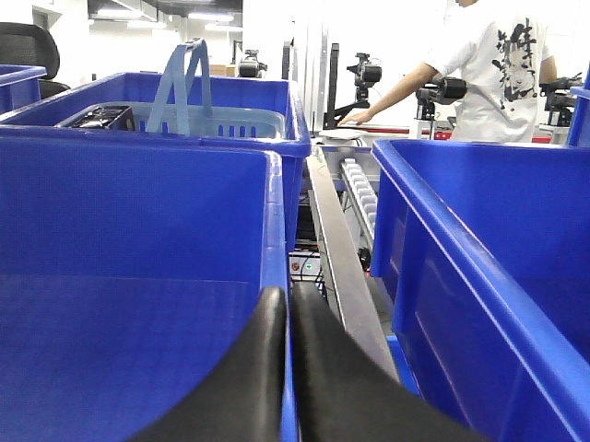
Seen from the camera, pixel 485,59 lies further off than pixel 115,308 by about 127.1cm.
Looking at pixel 139,418 and pixel 189,256, the camera sits closer to pixel 139,418.
From the viewpoint of this photo, pixel 103,415 is 33.3cm away.
